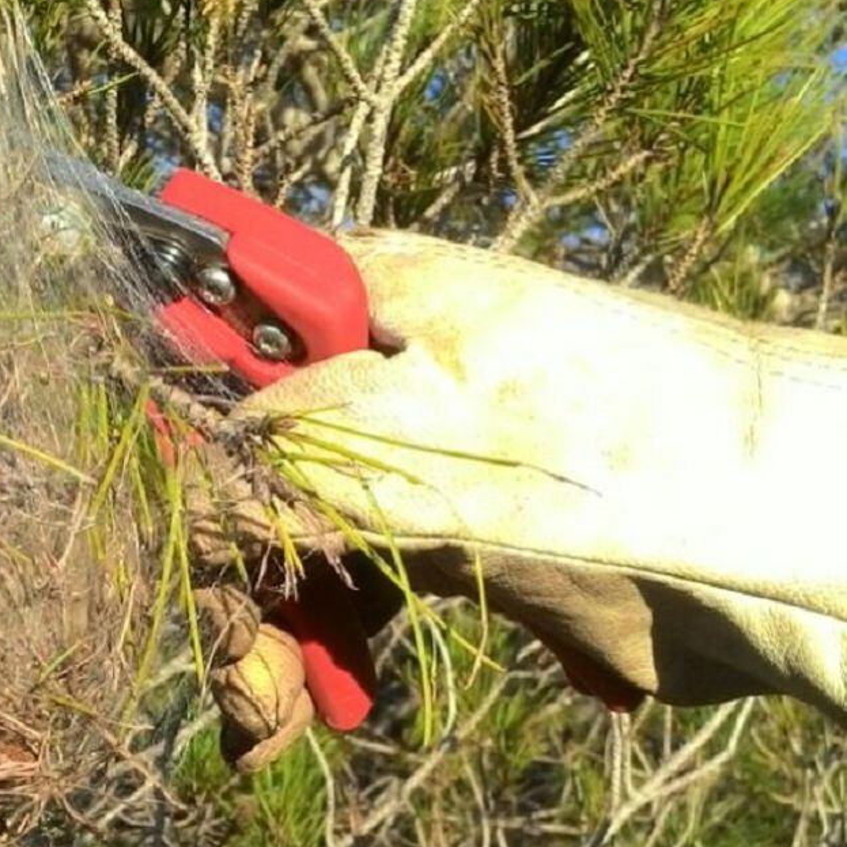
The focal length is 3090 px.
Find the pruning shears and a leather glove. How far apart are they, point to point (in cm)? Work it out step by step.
Pruning shears: pixel (257, 340), depth ≈ 76.6 cm
Leather glove: pixel (581, 471), depth ≈ 77.7 cm
Offset in the image plane ≈ 8.8 cm
Depth offset = 77.7 − 76.6 = 1.1 cm
Straight-line distance = √(offset in the image plane² + depth offset²) = √(8.8² + 1.1²) = 8.9 cm
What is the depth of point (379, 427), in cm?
76.4
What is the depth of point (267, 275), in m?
0.75
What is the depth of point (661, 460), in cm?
77.5
